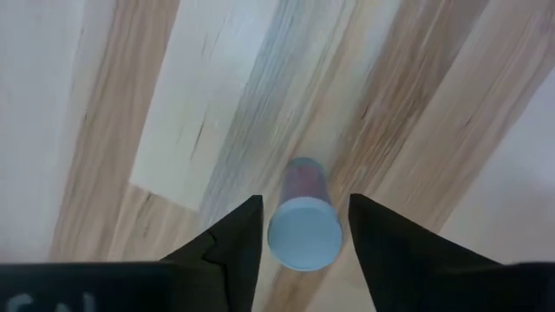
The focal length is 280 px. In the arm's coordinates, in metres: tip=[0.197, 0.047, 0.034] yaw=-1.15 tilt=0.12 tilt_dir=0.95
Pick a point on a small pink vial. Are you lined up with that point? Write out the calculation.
Small pink vial: pixel (303, 217)
Spot straight below the gripper: (306, 207)
Offset right in the image ≈ -0.001 m
Offset up in the image ≈ 0.004 m
Image right, in the arm's axes = (cos(yaw), sin(yaw)) = (cos(-1.15), sin(-1.15)) = (0.408, -0.913)
Image up, in the arm's axes = (-sin(yaw), cos(yaw)) = (0.913, 0.408)
Move = offset right × image right + offset up × image up = -0.001 × (0.408, -0.913) + 0.004 × (0.913, 0.408) = (0.003, 0.003) m
Target = tip + move = (0.197, 0.047) + (0.003, 0.003) = (0.200, 0.050) m
Distance to move = √(0.003² + 0.003²) = 0.004 m
Lined up (within 0.02 m)? 0.004 < 0.02, so yes
